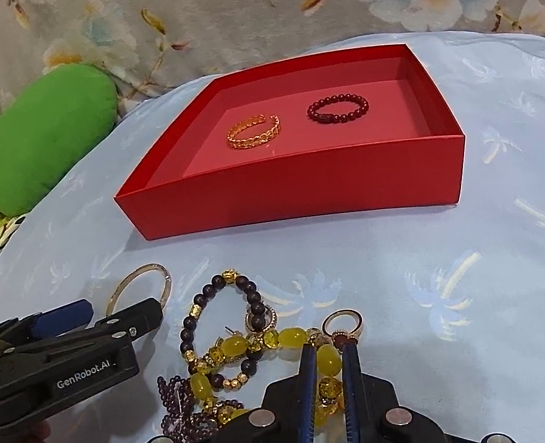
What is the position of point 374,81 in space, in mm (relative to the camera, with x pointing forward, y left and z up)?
(355, -114, 172)

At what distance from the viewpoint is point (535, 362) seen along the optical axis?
0.328 feet

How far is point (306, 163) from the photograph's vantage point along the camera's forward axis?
181 millimetres

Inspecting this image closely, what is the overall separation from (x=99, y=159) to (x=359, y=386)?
20.14 inches

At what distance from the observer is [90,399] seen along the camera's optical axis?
17.0 centimetres

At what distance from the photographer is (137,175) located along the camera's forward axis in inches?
10.06

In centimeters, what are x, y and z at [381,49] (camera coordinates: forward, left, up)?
(32.6, -11.4, 20.4)

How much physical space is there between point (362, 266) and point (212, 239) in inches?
4.30

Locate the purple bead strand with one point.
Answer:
(181, 406)

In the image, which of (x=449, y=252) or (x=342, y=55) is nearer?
(x=449, y=252)

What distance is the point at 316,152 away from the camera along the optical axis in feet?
0.574

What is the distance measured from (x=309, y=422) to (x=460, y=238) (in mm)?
141

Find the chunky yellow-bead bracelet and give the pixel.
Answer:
[288,339]

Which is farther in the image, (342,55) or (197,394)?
(342,55)

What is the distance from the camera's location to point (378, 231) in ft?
0.606

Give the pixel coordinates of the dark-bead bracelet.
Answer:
[218, 325]

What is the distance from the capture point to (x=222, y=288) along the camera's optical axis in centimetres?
19.5

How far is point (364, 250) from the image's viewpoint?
0.179 metres

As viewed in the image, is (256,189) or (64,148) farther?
(64,148)

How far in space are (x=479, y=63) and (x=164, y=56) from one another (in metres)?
0.540
